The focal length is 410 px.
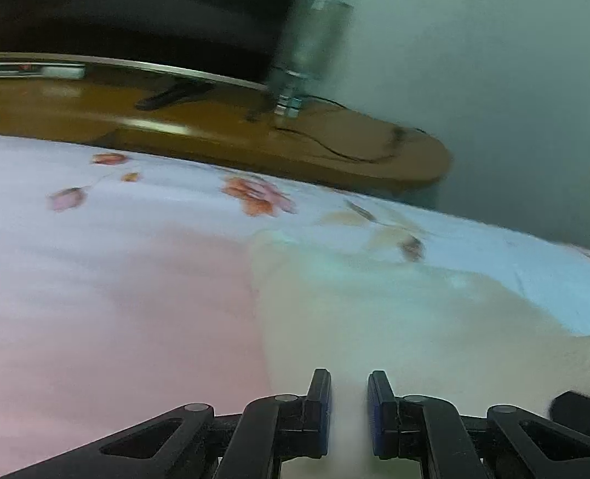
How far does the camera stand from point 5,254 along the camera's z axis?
23.6cm

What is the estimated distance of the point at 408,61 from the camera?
1025 mm

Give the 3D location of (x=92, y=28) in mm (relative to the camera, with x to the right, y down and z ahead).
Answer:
(-428, -441, 692)

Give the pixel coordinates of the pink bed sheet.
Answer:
(51, 298)

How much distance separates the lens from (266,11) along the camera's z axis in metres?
0.713

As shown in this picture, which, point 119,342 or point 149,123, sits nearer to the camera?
point 119,342

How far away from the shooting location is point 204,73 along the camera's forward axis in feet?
2.550

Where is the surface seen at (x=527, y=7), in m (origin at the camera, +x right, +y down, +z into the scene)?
(0.638, -0.705, 0.916)

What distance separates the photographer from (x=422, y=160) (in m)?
0.936

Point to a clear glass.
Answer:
[308, 46]

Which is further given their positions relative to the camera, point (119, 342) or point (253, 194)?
point (253, 194)

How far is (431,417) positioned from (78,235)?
27.7 centimetres

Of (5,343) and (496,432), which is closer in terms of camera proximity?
(496,432)

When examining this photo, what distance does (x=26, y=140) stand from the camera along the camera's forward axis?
1.201ft

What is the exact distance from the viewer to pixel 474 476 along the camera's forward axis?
0.059 meters

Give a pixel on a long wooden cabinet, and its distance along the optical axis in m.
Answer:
(297, 145), 0.767 m

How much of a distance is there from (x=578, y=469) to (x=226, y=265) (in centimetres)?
26.7

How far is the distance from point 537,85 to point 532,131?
16.1 centimetres

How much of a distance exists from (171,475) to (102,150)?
1.286 ft

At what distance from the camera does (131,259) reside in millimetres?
275
